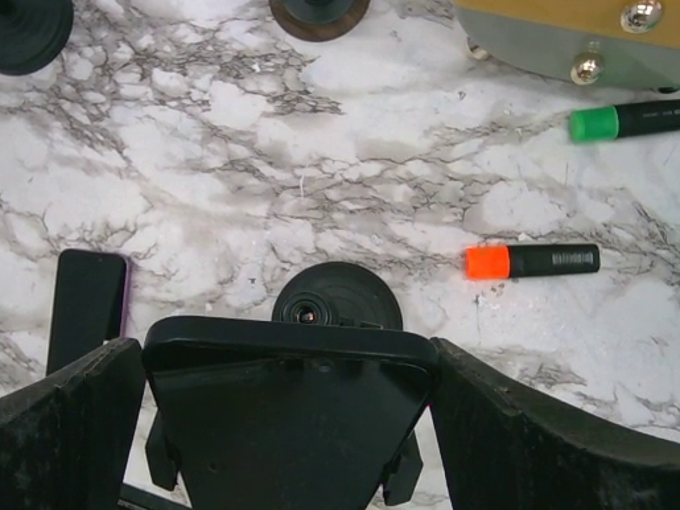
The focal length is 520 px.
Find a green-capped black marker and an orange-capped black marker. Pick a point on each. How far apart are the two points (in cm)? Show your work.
Green-capped black marker: pixel (627, 120), depth: about 41.5 cm
Orange-capped black marker: pixel (491, 260), depth: about 42.3 cm
Difference in the image plane: about 15.7 cm
Depth difference = 42.3 - 41.5 = 0.8 cm
Total distance = sqrt(difference in the image plane^2 + depth difference^2) = sqrt(15.7^2 + 0.8^2) = 15.7 cm
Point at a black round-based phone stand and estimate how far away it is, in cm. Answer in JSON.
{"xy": [16, 12], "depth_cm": 48.7}
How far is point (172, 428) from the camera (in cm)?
14.8
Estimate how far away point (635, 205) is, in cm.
42.6
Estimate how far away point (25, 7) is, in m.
0.487
